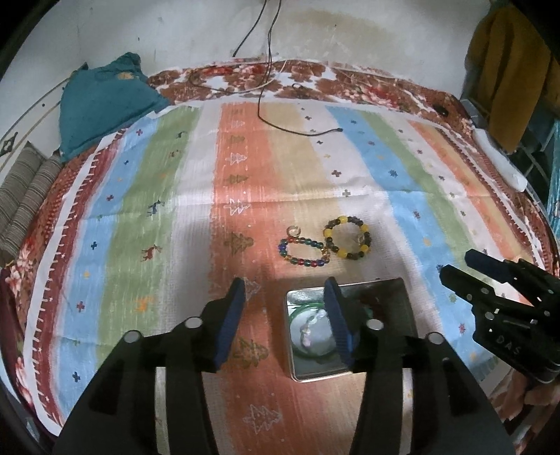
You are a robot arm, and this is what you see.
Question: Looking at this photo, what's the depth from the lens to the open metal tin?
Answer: 20.7 centimeters.

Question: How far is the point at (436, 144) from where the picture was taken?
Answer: 58.1 centimeters.

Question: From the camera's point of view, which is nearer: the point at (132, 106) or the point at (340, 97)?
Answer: The point at (132, 106).

